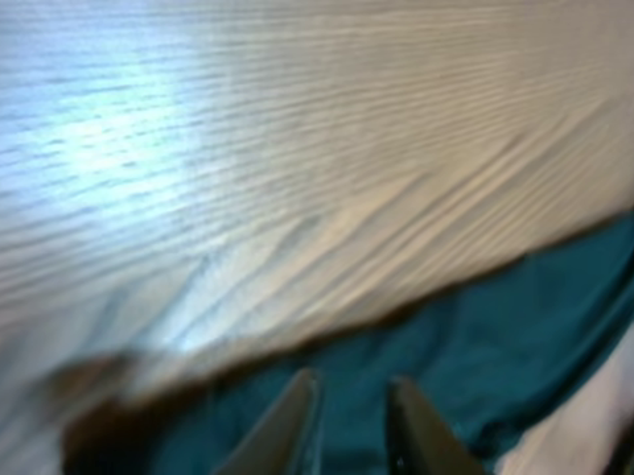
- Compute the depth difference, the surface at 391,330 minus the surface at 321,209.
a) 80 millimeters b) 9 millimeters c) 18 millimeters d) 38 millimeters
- d
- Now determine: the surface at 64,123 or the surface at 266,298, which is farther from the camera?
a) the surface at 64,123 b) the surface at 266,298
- b
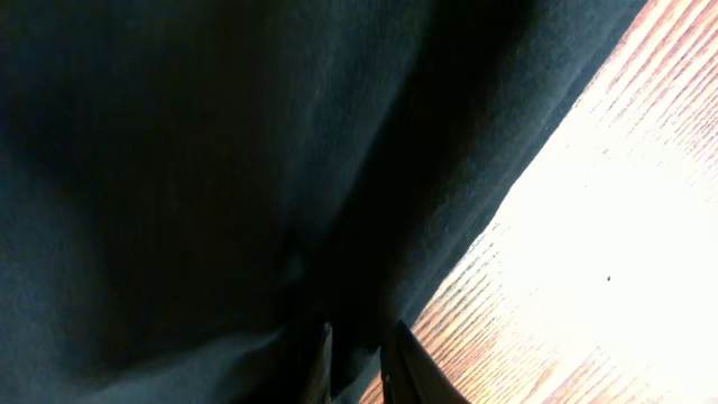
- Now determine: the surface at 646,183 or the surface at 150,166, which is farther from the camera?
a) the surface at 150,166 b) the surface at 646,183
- b
